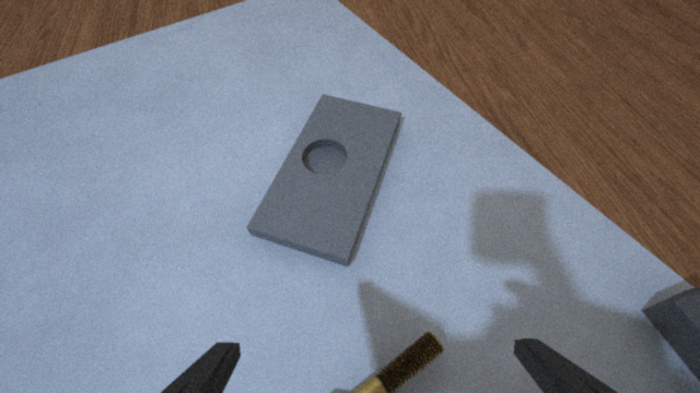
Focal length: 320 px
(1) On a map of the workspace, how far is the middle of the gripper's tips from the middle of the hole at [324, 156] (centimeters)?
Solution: 13.0
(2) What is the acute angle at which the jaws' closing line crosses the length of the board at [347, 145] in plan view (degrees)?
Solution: 71
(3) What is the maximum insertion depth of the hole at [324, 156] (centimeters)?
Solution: 0.8
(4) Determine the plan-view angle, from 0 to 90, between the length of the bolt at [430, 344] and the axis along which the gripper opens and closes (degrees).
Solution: 34
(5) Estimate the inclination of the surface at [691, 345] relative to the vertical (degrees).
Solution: 0
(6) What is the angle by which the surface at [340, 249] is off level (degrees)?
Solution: 0
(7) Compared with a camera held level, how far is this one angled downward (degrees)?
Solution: 58
